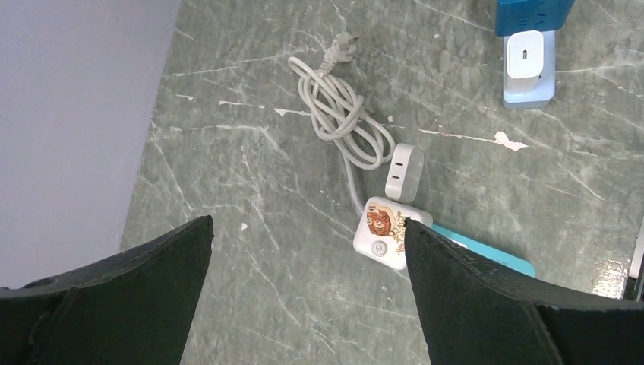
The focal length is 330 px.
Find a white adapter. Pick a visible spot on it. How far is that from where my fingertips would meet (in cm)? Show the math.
Where the fingertips would meet: at (307, 223), depth ~ 14.9 cm
White adapter: at (408, 159), depth ~ 30.7 cm
Forward = object depth - fingertip depth = 30.7 - 14.9 = 15.8 cm
Right of the fingertips ~ 8.7 cm
Down from the fingertips ~ -4.1 cm
Total distance = sqrt(forward**2 + right**2 + down**2) = sqrt(15.8**2 + 8.7**2 + (-4.1)**2) = 18.5 cm
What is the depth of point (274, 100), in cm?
48.9
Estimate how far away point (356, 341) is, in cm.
39.7
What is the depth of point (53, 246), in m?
0.52
